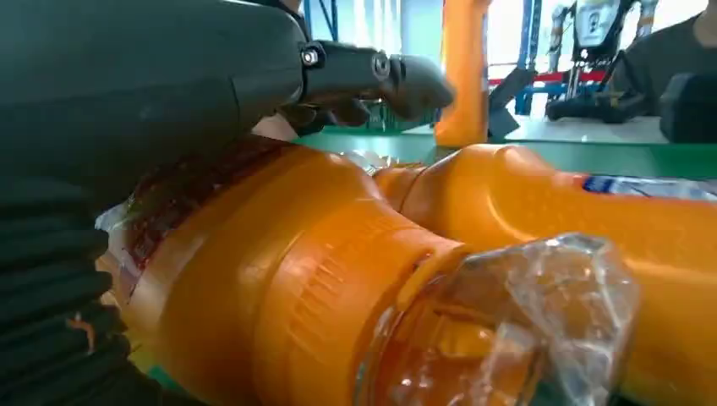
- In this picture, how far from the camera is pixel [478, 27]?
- 43.7cm
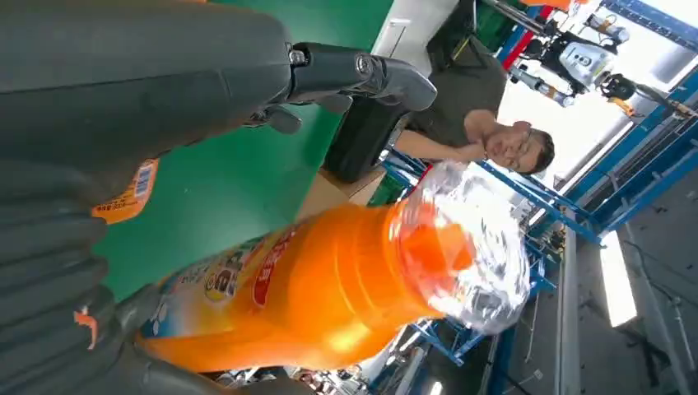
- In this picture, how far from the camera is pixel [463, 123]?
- 132.6cm
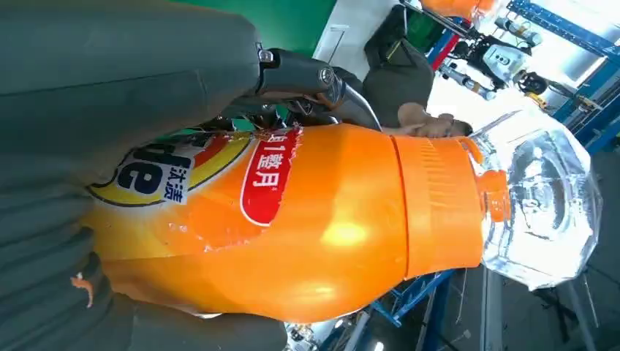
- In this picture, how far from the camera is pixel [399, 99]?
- 132.0cm
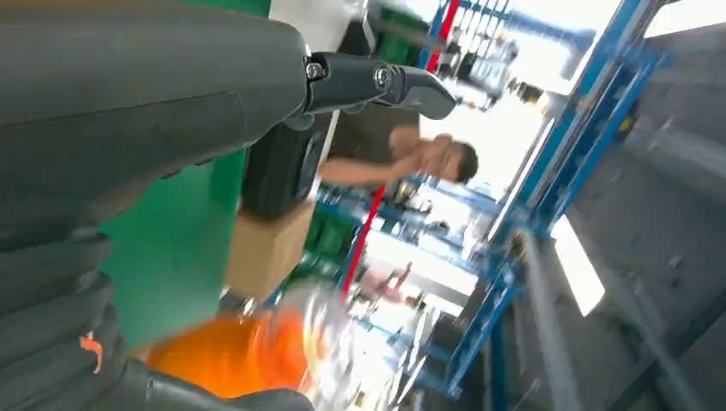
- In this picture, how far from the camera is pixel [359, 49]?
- 106.3cm
